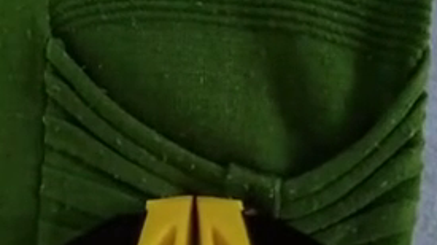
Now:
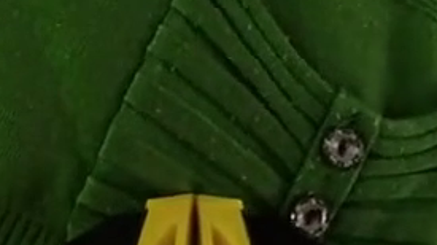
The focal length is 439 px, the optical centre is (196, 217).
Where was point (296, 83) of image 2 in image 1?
[187, 181]
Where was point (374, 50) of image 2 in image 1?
[261, 106]
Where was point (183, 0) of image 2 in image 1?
[52, 134]
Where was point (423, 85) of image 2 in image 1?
[326, 124]
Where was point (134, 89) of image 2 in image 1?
[46, 243]
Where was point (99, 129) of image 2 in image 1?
out of view
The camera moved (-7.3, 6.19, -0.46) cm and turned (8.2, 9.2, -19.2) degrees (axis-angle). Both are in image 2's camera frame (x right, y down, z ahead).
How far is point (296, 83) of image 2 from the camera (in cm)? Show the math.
Match in image 1: (187, 181)
Lens distortion: too large to triangulate
Estimated depth ≈ 17.9 cm
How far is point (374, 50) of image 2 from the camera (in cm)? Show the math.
Match in image 1: (261, 106)
Lens distortion: too large to triangulate
Estimated depth ≈ 18.1 cm
